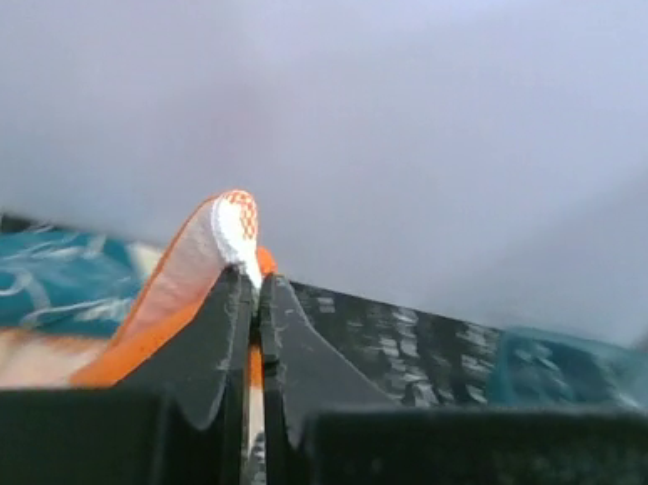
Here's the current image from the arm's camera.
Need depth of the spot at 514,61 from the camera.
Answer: 725 millimeters, roughly.
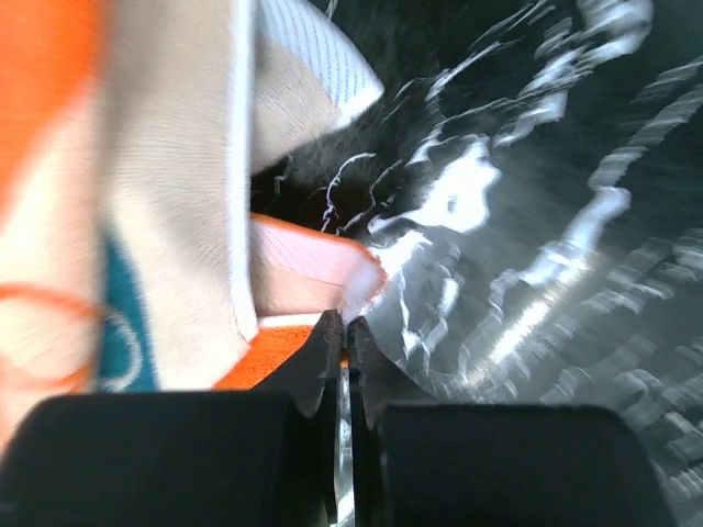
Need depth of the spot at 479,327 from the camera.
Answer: 202 millimeters, roughly.
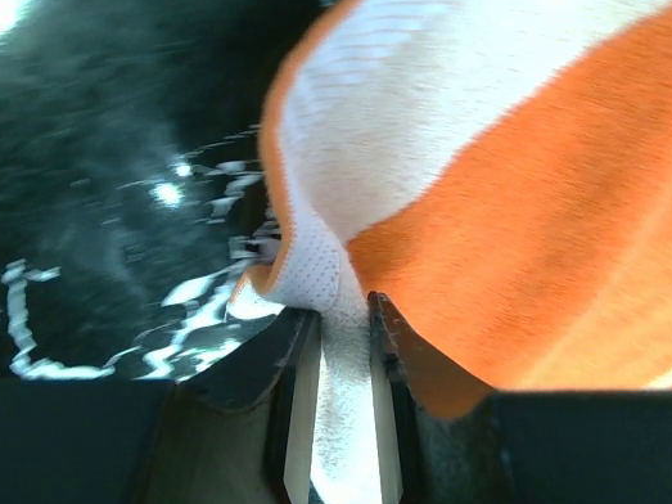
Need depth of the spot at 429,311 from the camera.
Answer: 172 millimeters, roughly.
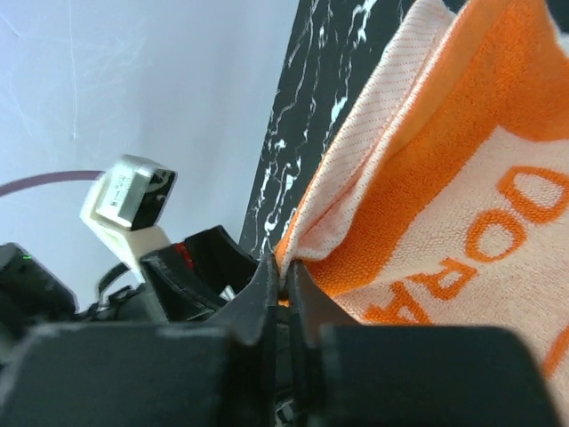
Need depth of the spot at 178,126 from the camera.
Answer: 431 millimeters, roughly.
